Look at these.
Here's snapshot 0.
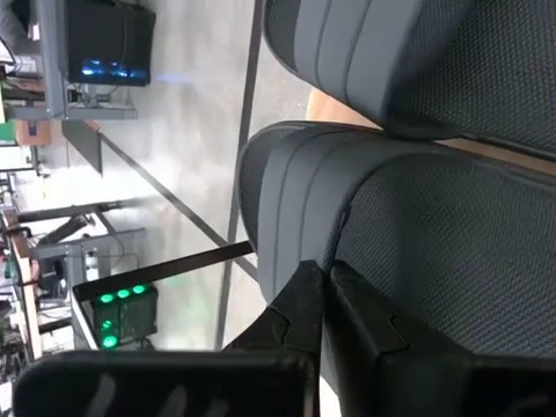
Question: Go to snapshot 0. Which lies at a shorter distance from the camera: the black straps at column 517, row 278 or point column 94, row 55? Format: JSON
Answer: {"result": "black straps at column 517, row 278"}

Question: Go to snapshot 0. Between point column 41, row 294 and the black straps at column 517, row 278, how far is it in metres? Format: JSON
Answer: {"result_m": 3.42}

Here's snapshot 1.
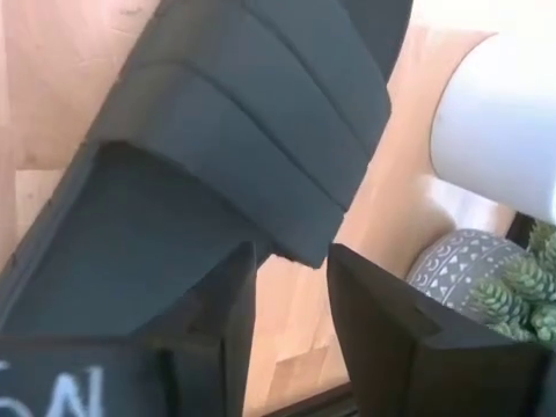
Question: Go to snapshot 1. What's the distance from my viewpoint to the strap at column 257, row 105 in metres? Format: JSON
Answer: {"result_m": 0.11}

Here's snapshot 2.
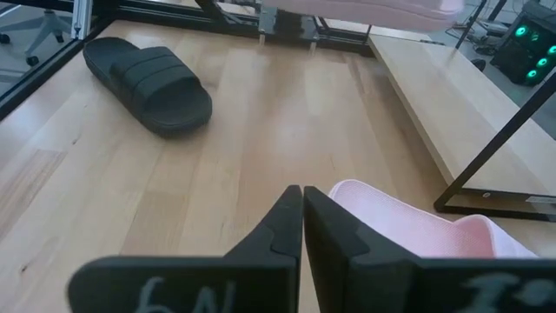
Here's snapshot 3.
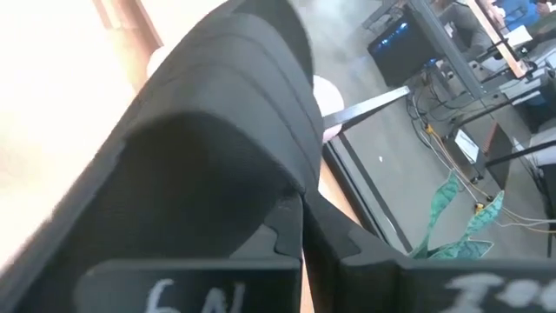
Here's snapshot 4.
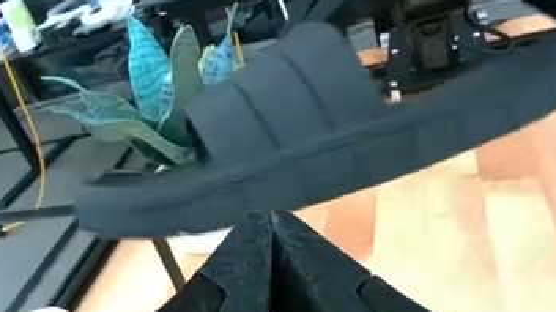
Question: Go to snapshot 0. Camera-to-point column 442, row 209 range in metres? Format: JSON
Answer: {"result_m": 0.11}

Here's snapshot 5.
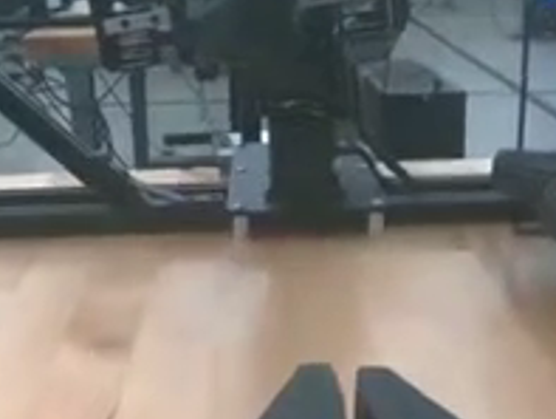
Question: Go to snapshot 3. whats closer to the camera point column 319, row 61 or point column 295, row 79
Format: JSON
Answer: {"result": "point column 295, row 79"}

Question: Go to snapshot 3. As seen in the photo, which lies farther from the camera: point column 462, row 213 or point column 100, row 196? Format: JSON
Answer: {"result": "point column 462, row 213"}

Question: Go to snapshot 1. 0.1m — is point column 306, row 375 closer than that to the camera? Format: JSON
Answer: {"result": false}

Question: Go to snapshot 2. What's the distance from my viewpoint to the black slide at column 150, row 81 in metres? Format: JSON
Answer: {"result_m": 0.34}

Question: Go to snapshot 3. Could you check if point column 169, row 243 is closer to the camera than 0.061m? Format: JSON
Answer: {"result": false}

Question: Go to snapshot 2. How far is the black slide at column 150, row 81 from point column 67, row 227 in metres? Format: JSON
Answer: {"result_m": 0.18}

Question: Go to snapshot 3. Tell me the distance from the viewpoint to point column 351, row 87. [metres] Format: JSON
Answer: {"result_m": 2.38}

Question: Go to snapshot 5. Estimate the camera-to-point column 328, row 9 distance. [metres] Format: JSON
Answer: {"result_m": 0.58}

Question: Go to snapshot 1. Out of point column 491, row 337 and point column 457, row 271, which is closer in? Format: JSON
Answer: {"result": "point column 491, row 337"}

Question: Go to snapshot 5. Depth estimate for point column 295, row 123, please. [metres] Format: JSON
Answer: {"result_m": 0.73}

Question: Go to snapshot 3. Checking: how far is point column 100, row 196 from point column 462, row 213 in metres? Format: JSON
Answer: {"result_m": 3.17}

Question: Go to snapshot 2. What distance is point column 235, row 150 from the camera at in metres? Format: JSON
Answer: {"result_m": 0.35}

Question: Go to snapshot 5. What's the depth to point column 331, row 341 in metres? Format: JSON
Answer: {"result_m": 0.55}

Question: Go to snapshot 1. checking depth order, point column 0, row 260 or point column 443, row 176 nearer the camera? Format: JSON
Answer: {"result": "point column 0, row 260"}

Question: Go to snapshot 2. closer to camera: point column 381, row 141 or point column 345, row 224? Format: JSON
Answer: {"result": "point column 345, row 224"}

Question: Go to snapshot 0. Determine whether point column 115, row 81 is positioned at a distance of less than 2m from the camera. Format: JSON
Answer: {"result": false}

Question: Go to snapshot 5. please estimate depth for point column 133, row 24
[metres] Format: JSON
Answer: {"result_m": 0.59}

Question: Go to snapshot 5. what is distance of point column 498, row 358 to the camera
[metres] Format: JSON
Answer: {"result_m": 0.52}

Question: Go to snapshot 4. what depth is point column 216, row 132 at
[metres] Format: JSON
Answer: {"result_m": 0.21}

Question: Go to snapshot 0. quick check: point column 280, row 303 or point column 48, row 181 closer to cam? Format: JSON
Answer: {"result": "point column 280, row 303"}

